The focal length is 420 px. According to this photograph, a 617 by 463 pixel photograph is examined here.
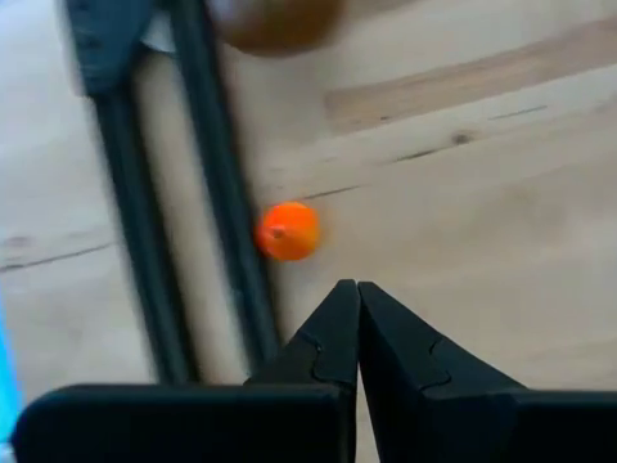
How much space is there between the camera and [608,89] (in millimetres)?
198

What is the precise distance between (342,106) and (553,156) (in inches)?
4.34

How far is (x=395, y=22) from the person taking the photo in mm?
217

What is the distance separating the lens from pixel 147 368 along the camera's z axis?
25.1 centimetres

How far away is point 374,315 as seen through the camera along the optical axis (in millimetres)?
84

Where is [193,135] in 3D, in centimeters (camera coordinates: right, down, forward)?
(-6.2, -5.2, 22.8)

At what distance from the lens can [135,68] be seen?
0.242m

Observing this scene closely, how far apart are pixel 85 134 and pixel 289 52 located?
0.438 ft

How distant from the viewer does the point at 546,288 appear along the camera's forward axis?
208 millimetres

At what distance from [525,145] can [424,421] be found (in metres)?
0.190

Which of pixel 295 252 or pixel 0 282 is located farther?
pixel 0 282

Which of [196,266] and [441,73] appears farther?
[196,266]

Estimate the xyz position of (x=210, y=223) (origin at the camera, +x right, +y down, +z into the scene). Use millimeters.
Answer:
(-56, -5, 239)

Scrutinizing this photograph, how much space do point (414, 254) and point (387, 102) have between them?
82 mm

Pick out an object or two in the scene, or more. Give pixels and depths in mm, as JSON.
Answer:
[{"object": "small orange fruit", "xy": [288, 232], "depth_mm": 206}]

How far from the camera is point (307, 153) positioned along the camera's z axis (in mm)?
230

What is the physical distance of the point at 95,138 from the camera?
0.252 m

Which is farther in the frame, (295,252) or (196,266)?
(196,266)
